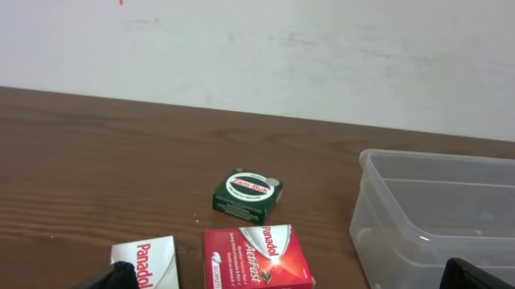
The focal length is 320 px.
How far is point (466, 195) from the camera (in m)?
0.376
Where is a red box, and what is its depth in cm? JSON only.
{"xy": [258, 277], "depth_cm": 26.1}
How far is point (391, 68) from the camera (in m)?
0.584
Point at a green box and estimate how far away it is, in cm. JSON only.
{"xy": [245, 197], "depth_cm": 35.7}
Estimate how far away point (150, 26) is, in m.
0.526
